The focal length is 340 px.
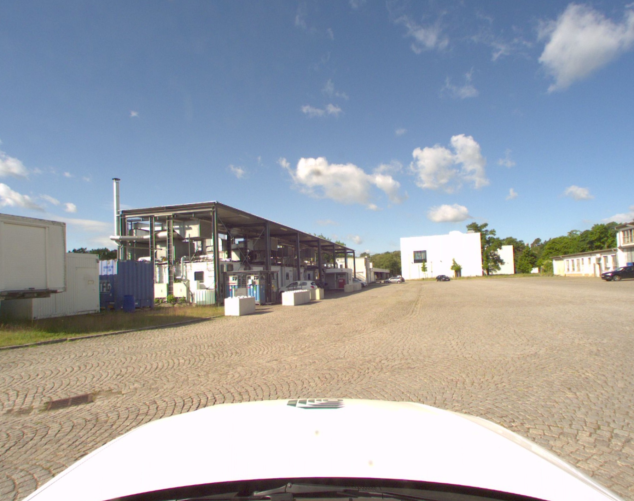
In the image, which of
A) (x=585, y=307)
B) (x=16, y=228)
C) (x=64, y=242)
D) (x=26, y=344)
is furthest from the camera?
(x=585, y=307)

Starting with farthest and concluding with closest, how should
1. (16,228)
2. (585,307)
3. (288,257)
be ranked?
(288,257), (585,307), (16,228)

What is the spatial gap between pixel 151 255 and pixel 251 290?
805cm

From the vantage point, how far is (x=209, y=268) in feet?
76.7

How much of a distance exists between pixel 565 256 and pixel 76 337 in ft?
272

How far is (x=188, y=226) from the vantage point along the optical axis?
24.5 metres

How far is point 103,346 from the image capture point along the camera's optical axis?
885 centimetres

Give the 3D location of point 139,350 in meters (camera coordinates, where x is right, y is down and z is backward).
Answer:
(-4.49, 2.49, -8.43)

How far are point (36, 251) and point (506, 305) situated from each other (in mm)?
18564

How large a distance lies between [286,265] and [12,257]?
31.5 meters

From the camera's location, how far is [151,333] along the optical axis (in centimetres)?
1113

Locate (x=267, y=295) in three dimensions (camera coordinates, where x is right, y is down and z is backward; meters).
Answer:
(-3.44, 3.07, -23.30)

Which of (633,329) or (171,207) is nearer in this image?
(633,329)

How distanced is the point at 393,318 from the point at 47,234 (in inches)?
497

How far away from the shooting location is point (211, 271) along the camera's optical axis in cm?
2334

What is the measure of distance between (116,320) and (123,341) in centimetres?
366

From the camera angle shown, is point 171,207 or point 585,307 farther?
point 171,207

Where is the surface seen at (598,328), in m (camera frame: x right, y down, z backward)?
(6.86, 1.90, -8.42)

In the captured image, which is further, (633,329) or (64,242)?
(64,242)

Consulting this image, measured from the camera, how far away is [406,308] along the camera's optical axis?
1722 centimetres

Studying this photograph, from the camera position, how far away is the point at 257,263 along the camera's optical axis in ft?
110

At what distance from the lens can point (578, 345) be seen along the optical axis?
6.45 meters

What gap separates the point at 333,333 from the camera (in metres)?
10.1
